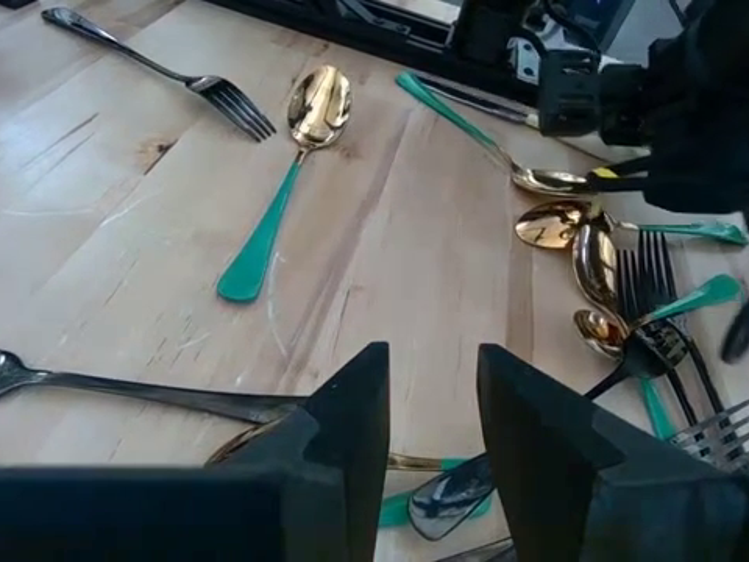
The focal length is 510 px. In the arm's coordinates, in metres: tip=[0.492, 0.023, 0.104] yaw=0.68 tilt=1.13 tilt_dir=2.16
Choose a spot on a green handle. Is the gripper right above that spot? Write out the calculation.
Green handle: at (241, 281)
Going straight down, the gripper lands at: (357, 533)
Offset right in the image ~ -0.065 m
Offset up in the image ~ 0.110 m
Image right, in the arm's axes = (cos(yaw), sin(yaw)) = (cos(0.68), sin(0.68)) = (0.778, 0.629)
Image up, in the arm's axes = (-sin(yaw), cos(yaw)) = (-0.629, 0.778)
Move = offset right * image right + offset up * image up = -0.065 * (0.778, 0.629) + 0.110 * (-0.629, 0.778) = (-0.120, 0.045) m
New position = tip + move = (0.492, 0.023) + (-0.120, 0.045) = (0.372, 0.068) m
Distance to move = sqrt((-0.120)**2 + 0.045**2) = 0.128 m
Lined up (within 0.02 m)? 0.128 >= 0.02, so no
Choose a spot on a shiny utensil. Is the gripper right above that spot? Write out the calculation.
Shiny utensil: at (223, 94)
Going straight down, the gripper lands at: (357, 533)
Offset right in the image ~ -0.107 m
Offset up in the image ~ 0.259 m
Image right, in the arm's axes = (cos(yaw), sin(yaw)) = (cos(0.68), sin(0.68)) = (0.778, 0.629)
Image up, in the arm's axes = (-sin(yaw), cos(yaw)) = (-0.629, 0.778)
Move = offset right * image right + offset up * image up = -0.107 * (0.778, 0.629) + 0.259 * (-0.629, 0.778) = (-0.246, 0.134) m
New position = tip + move = (0.492, 0.023) + (-0.246, 0.134) = (0.246, 0.157) m
Distance to move = sqrt((-0.246)**2 + 0.134**2) = 0.280 m
Lined up (within 0.02 m)? 0.280 >= 0.02, so no
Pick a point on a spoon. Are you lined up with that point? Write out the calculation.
Spoon: at (320, 100)
Going straight down, the gripper lands at: (357, 533)
Offset right in the image ~ -0.043 m
Offset up in the image ~ 0.256 m
Image right, in the arm's axes = (cos(yaw), sin(yaw)) = (cos(0.68), sin(0.68)) = (0.778, 0.629)
Image up, in the arm's axes = (-sin(yaw), cos(yaw)) = (-0.629, 0.778)
Move = offset right * image right + offset up * image up = -0.043 * (0.778, 0.629) + 0.256 * (-0.629, 0.778) = (-0.194, 0.172) m
New position = tip + move = (0.492, 0.023) + (-0.194, 0.172) = (0.298, 0.195) m
Distance to move = sqrt((-0.194)**2 + 0.172**2) = 0.259 m
Lined up (within 0.02 m)? 0.259 >= 0.02, so no
